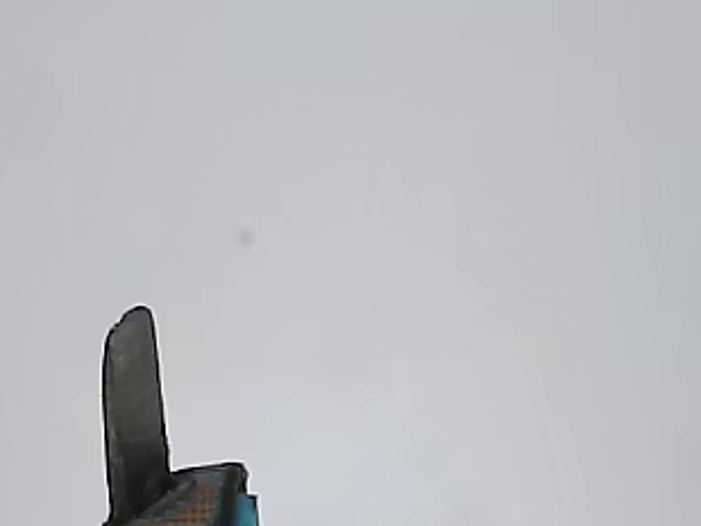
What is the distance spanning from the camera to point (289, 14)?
1.112 ft

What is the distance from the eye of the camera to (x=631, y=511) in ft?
0.966

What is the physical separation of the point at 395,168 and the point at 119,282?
0.202ft

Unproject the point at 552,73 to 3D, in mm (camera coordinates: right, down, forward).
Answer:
(43, -41, 334)

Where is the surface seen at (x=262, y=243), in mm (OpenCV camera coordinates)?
(-18, -4, 317)

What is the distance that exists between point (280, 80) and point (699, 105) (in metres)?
0.090

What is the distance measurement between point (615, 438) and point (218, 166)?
98 millimetres

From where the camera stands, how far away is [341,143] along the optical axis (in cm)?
32.6

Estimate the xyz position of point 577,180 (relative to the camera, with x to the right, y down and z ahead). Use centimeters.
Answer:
(4.7, -1.7, 32.3)

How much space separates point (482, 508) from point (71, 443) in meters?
0.080

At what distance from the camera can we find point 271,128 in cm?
32.7

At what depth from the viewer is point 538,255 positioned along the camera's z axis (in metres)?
0.316

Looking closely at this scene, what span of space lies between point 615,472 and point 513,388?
2.6cm

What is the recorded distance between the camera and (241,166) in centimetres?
32.4

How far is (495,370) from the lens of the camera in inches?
12.05

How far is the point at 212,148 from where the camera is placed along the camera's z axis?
32.5cm

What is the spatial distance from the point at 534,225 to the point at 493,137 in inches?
0.85

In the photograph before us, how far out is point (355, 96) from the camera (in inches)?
13.03
